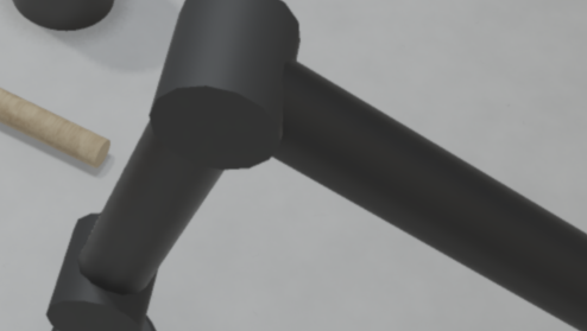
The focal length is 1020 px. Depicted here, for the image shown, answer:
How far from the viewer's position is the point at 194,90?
41.7cm

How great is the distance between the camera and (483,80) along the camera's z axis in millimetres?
942

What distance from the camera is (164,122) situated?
43.7 centimetres

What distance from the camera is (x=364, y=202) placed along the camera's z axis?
0.457 meters

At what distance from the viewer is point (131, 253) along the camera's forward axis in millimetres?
547

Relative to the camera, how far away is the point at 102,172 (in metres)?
0.812

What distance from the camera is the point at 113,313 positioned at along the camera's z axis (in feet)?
1.927

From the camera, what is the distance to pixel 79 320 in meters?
0.601
